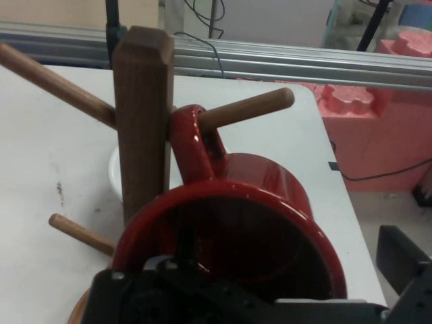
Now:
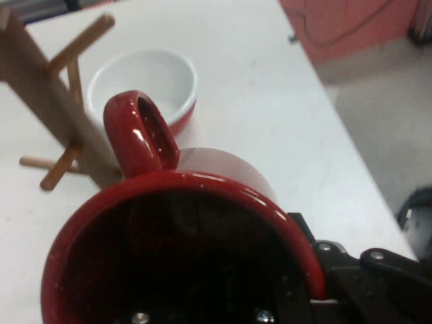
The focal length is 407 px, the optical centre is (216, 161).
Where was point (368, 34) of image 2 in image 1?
[378, 179]
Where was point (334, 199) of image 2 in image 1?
out of view
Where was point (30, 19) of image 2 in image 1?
[65, 62]
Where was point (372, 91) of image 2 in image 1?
[371, 236]
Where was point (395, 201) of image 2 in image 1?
out of view
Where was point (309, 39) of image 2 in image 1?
hidden
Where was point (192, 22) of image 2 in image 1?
hidden
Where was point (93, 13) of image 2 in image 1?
hidden
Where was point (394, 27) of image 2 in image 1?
[403, 180]
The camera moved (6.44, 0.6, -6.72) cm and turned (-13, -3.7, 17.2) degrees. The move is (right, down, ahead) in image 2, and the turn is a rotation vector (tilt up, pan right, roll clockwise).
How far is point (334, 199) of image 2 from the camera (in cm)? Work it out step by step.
Same point in image 1: out of view, so can't triangulate
Estimated depth ≈ 47.2 cm
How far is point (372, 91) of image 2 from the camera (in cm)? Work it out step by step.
Same point in image 1: (371, 236)
Lens distortion: small
Corrected for the turn = (371, 236) rotated by (13, 3.7, -17.2) degrees = (403, 91)
Parallax in x = 403 − 372 = 31 px
Pixels from centre = 403 − 216 = 187 px
Depth = (focal length × move right − pixels from centre × move ahead) / parallax = (407 × 6.44 − 187 × (-6.72)) / 31 = (2621.08 − (-1256.64)) / 31 = 3877.72 / 31 = 125.1 cm
